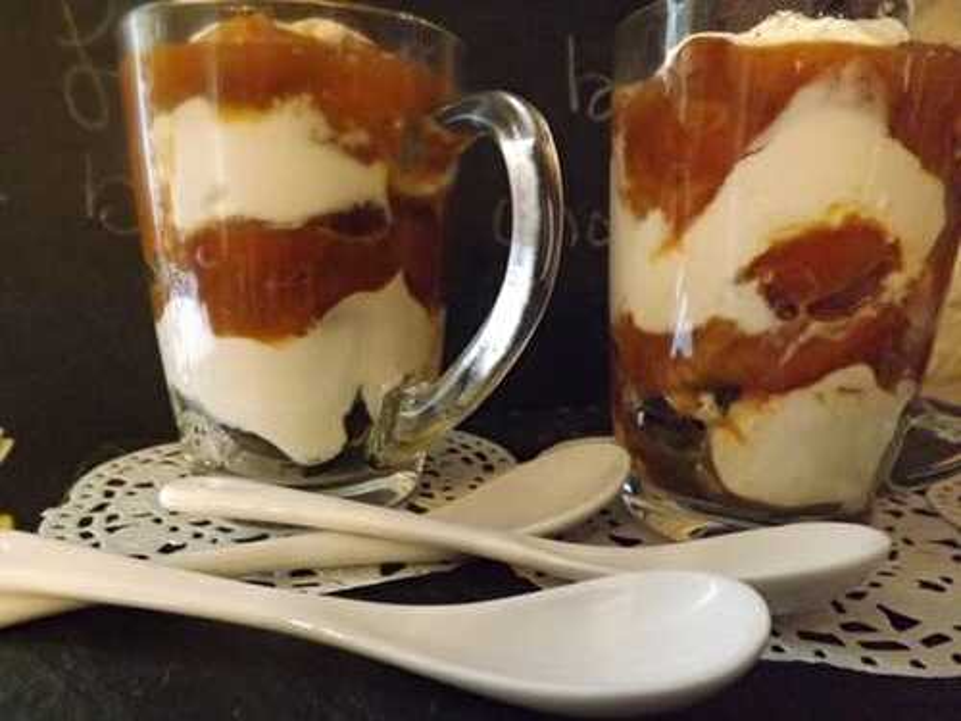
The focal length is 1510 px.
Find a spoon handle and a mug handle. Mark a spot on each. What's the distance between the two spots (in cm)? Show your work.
Spoon handle: pixel (364, 523), depth: about 25.1 cm
Mug handle: pixel (514, 293), depth: about 27.3 cm
Difference across the image: about 4.7 cm
Depth difference = 27.3 - 25.1 = 2.2 cm
Distance = sqrt(difference across the image^2 + depth difference^2) = sqrt(4.7^2 + 2.2^2) = 5.2 cm
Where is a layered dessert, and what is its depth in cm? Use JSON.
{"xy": [289, 225], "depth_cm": 26.7}
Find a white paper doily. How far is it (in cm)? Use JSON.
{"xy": [162, 531], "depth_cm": 26.6}
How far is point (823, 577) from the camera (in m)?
0.233
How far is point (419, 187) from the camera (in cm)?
28.4
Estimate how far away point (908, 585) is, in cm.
25.6
